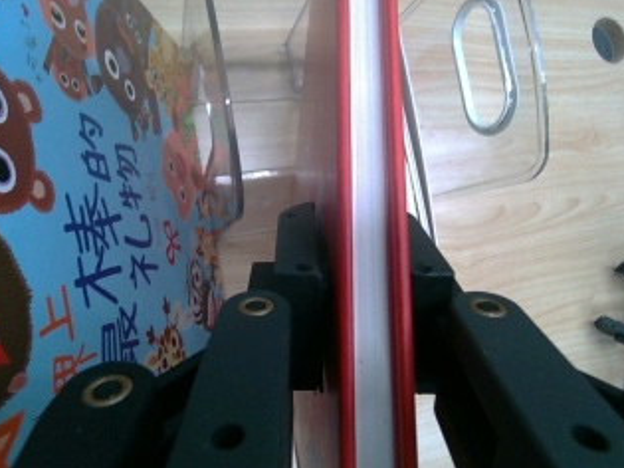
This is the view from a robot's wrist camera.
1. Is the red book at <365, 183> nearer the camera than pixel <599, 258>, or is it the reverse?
The red book at <365, 183> is closer.
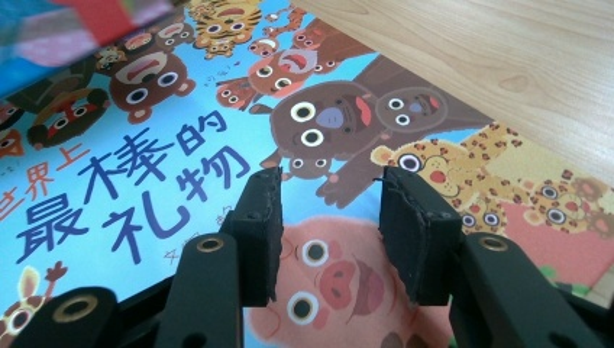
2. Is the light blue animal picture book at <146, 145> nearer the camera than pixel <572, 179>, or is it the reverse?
Pixel <572, 179> is closer.
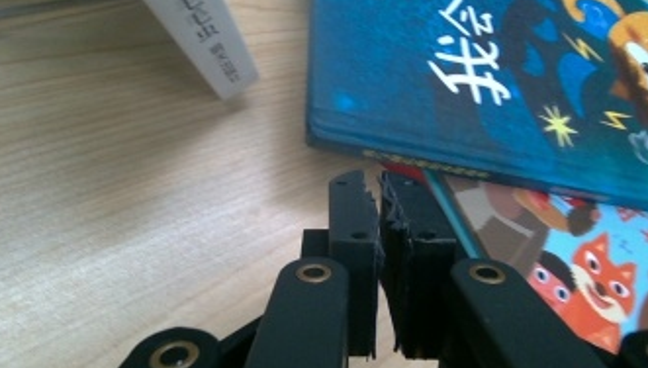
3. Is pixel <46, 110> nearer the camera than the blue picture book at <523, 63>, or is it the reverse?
Pixel <46, 110> is closer.
